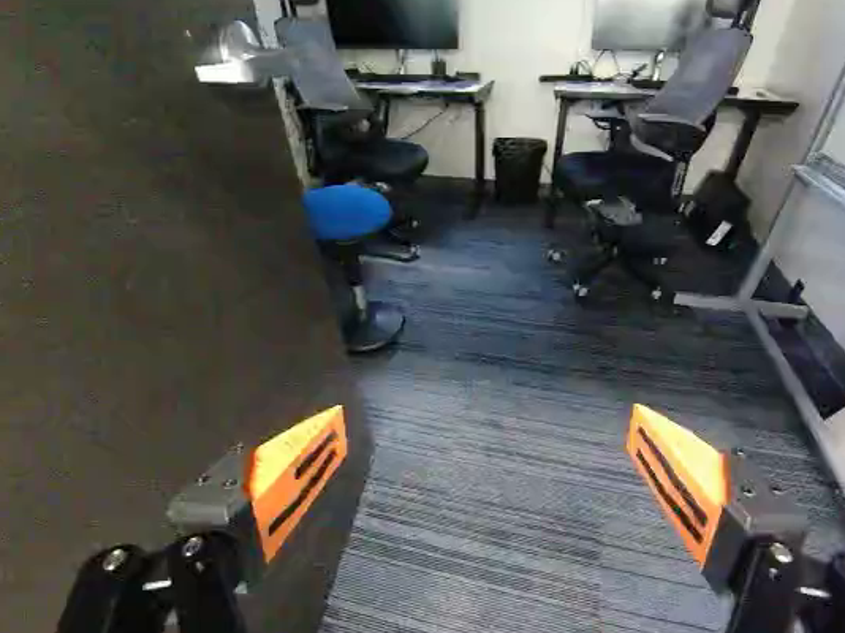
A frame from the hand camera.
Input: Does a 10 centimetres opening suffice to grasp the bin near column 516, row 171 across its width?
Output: No.
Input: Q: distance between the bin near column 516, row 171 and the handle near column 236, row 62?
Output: Approximately 236.4 centimetres.
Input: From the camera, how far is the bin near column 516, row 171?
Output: Approximately 260.0 centimetres.
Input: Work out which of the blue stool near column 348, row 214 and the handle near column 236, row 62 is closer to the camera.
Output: The handle.
